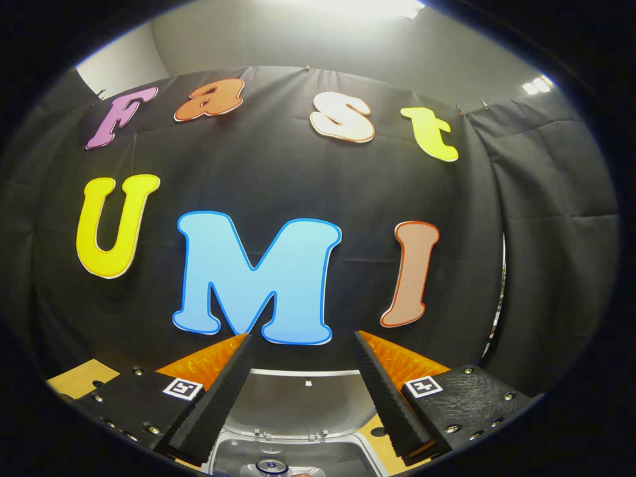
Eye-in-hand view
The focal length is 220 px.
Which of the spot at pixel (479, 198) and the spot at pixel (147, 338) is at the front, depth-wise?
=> The spot at pixel (147, 338) is in front.
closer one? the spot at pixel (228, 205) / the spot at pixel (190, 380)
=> The spot at pixel (190, 380) is the nearer one.
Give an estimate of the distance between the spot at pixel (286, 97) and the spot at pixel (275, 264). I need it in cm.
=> It comes to 53.1 cm.
